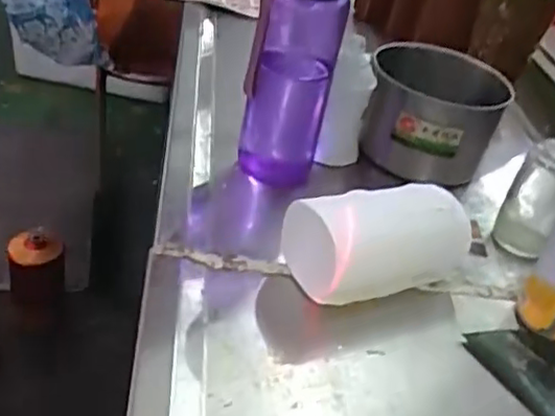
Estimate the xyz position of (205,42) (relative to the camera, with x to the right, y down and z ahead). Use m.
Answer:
(-0.106, -0.244, 1.022)

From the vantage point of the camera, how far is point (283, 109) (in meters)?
0.628

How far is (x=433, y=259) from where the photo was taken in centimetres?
54.5

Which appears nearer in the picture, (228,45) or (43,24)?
(228,45)

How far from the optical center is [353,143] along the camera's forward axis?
0.677 m

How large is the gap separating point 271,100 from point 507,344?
0.286m

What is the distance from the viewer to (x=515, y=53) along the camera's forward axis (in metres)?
0.823

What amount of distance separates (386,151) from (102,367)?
65.5cm

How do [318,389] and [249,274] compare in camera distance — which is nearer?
[318,389]

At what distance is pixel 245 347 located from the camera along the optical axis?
1.522 ft

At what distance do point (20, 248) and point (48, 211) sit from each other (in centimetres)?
38.9

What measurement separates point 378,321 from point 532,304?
0.118 metres

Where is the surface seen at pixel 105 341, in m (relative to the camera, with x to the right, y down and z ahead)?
(-0.289, 0.223, 1.163)

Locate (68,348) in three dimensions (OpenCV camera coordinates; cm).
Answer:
(-34.8, 23.4, 115.5)

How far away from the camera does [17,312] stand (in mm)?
1355

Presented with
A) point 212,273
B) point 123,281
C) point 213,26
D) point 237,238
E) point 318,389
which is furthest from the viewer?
point 123,281

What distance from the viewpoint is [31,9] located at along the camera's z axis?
1.168 metres

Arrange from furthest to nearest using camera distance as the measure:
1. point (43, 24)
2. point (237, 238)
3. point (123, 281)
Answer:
1. point (123, 281)
2. point (43, 24)
3. point (237, 238)

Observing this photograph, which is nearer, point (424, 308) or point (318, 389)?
point (318, 389)

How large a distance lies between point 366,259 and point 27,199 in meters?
1.175

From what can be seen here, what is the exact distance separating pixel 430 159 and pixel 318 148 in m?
0.108

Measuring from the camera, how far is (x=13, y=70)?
2.036 metres

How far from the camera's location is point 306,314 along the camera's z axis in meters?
0.516
